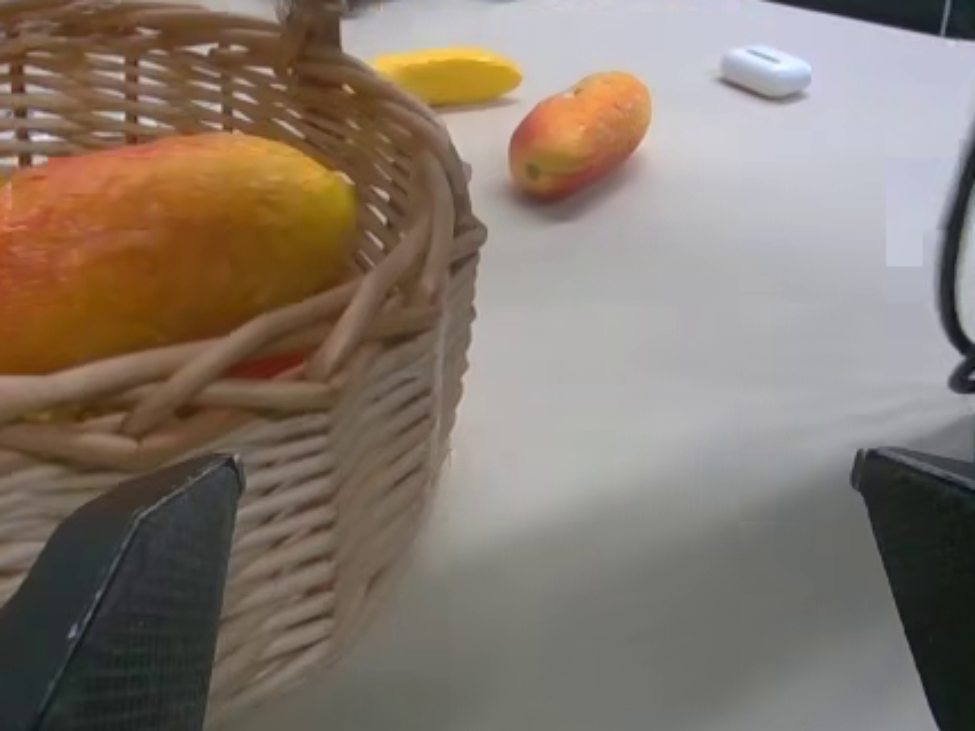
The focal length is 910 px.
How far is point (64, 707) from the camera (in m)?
0.059
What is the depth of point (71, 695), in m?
0.059
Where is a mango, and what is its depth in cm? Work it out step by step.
Location: (582, 128)
Edge pixels: (559, 95), (602, 175)
Size in the image = √((602 - 559)² + (175 - 95)²) = 91 px
Actual size ≈ 4.3 cm
Distance = focal length · actual size / size in the image = 910 · 4.3 / 91 = 43.0 cm
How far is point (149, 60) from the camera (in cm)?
26.5
